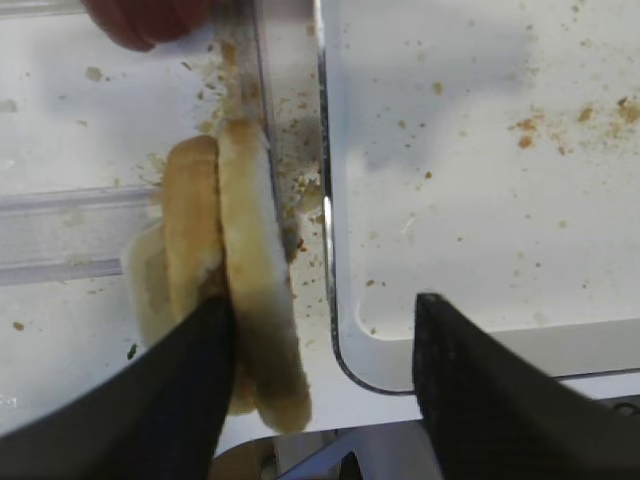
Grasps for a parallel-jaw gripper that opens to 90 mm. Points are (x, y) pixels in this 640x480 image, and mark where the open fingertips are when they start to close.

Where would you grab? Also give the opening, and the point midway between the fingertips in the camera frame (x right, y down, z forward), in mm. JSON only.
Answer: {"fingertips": [[326, 378], [393, 315]], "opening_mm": 44, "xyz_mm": [17, 59, 221]}

